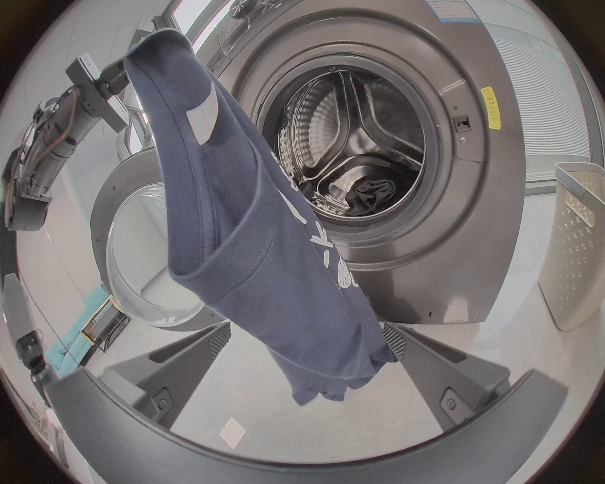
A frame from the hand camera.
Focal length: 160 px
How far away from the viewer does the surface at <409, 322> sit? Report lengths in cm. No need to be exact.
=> Around 37cm.
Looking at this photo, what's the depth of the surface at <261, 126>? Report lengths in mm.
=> Around 255mm.
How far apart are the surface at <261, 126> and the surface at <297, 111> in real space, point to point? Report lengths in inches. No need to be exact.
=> Around 13in.
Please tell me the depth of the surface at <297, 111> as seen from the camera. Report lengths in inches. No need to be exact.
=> Around 18in.
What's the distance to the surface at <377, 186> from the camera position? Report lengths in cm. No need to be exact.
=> Around 33cm.
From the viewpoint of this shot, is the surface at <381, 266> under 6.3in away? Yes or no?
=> No.
